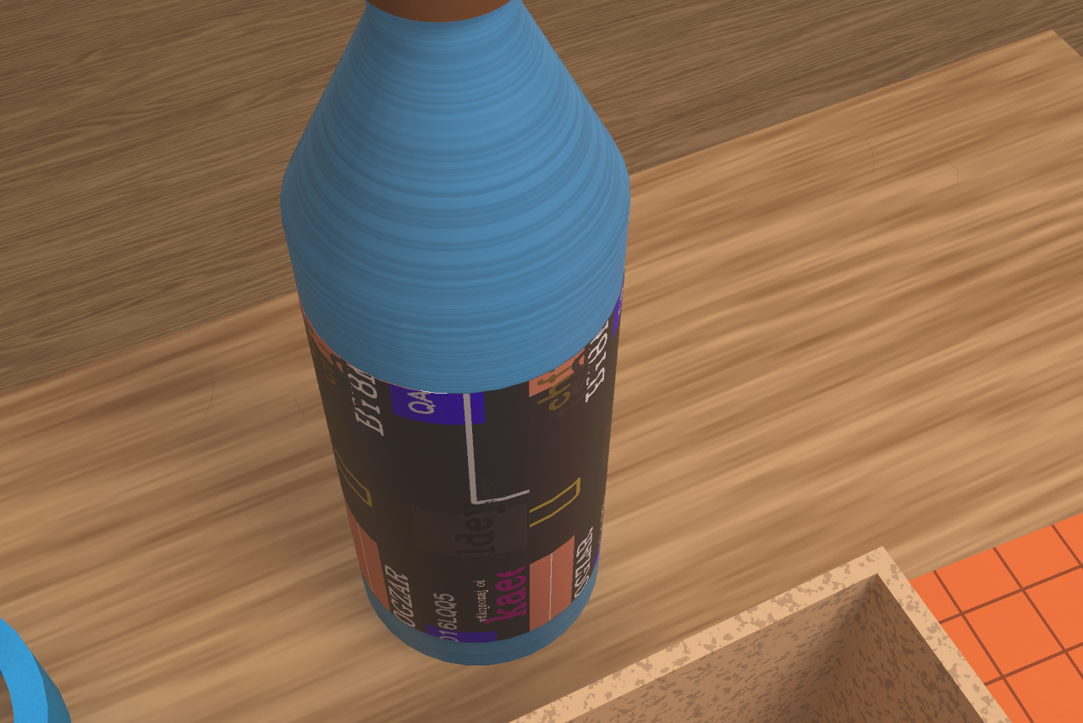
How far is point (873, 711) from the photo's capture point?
0.859 feet

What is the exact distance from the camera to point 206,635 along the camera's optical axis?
1.181 ft

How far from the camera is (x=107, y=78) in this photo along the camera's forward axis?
5.802ft

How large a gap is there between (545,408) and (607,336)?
0.065ft

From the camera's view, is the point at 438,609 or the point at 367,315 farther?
the point at 438,609

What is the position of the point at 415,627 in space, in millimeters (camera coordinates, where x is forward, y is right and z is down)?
(345, -33, 70)

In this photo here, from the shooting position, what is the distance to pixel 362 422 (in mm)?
272

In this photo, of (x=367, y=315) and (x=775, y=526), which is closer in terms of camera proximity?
(x=367, y=315)

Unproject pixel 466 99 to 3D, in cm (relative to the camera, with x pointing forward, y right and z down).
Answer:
(21.6, -1.2, -4.3)

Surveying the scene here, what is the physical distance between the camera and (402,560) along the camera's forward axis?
31.5 centimetres

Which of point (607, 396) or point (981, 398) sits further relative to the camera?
point (981, 398)

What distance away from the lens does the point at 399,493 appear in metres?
0.29

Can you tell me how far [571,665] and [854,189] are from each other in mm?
207

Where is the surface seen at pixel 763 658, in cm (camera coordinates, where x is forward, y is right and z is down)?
(24.5, 4.2, 5.6)

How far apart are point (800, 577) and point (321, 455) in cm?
14.6

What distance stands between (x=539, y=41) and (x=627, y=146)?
4.892 feet

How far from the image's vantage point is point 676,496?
387 millimetres

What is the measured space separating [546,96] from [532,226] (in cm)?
2.3

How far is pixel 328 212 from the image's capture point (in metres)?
0.23

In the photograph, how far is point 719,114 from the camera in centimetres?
173.3

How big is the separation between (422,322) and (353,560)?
0.16 meters

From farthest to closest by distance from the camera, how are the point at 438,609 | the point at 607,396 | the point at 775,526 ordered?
the point at 775,526 > the point at 438,609 > the point at 607,396

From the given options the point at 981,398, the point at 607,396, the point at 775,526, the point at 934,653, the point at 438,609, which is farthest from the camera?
the point at 981,398
